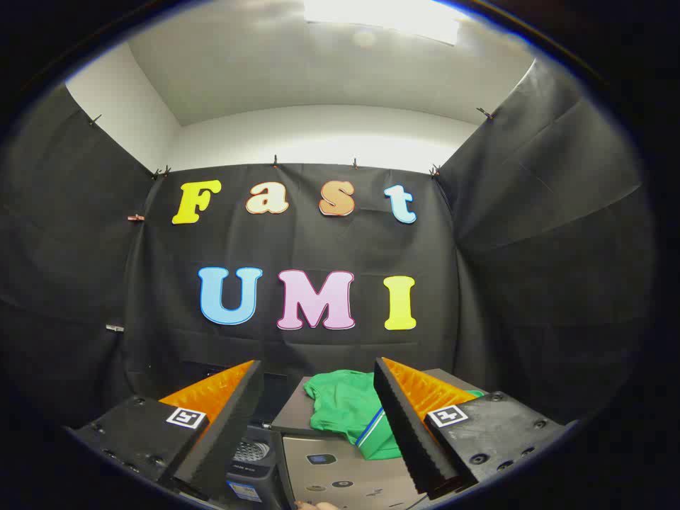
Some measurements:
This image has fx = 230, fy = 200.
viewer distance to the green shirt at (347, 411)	32.8 cm.
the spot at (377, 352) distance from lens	96.3 cm.
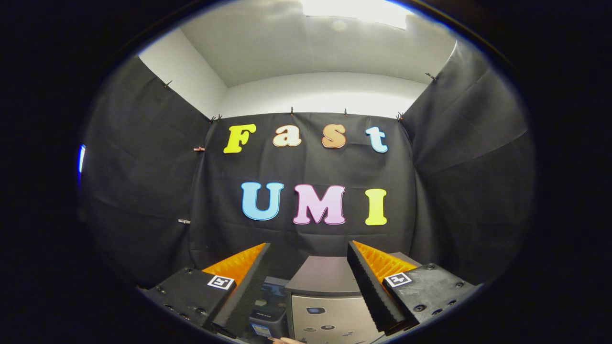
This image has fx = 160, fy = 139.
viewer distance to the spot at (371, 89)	162.3 cm.
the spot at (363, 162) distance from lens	115.0 cm.
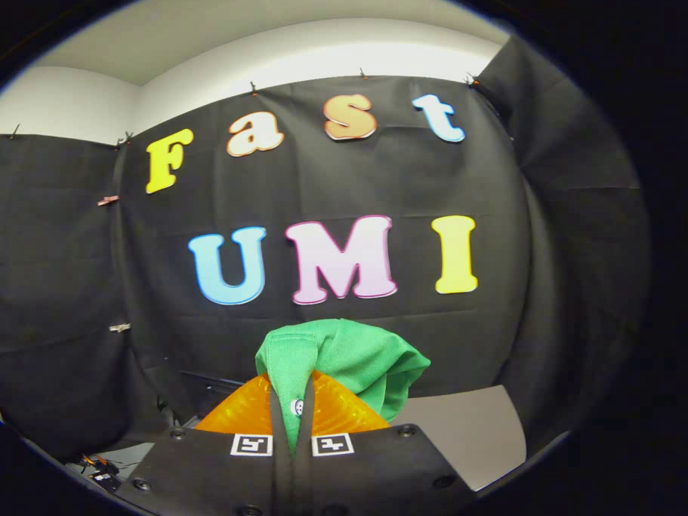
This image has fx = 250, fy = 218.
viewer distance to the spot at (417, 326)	82.6 cm.
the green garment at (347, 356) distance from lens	14.5 cm.
